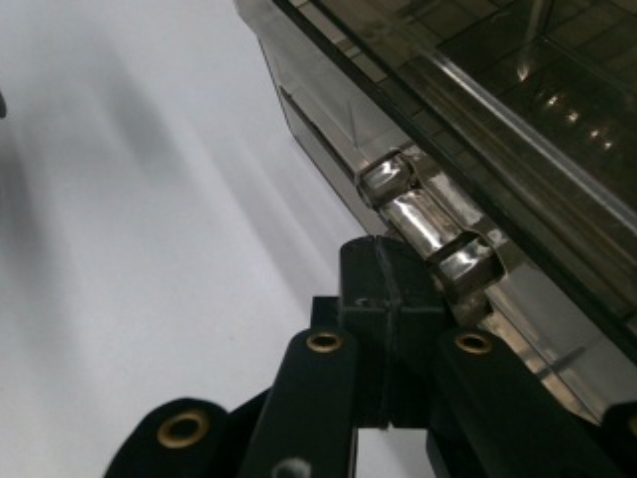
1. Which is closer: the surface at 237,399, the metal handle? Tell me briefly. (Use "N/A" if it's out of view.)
I'd say the metal handle.
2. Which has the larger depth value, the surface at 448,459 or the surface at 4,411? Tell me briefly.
The surface at 4,411 is the farther one.
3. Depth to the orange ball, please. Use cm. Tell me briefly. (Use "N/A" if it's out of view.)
N/A
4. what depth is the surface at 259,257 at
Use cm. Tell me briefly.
Depth: 19.5 cm.
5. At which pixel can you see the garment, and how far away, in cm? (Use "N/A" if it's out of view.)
N/A
